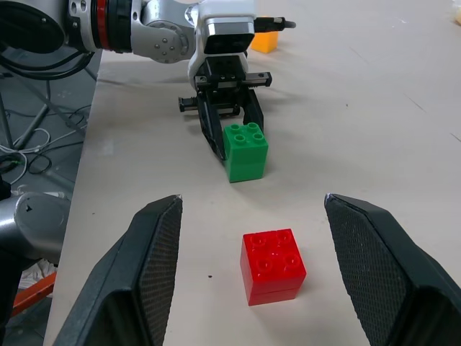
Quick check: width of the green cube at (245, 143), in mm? 33 millimetres
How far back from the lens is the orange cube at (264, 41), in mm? 407 millimetres
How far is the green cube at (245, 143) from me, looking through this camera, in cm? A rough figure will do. 22 centimetres
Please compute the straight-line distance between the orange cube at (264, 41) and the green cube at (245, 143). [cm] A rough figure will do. 25 centimetres
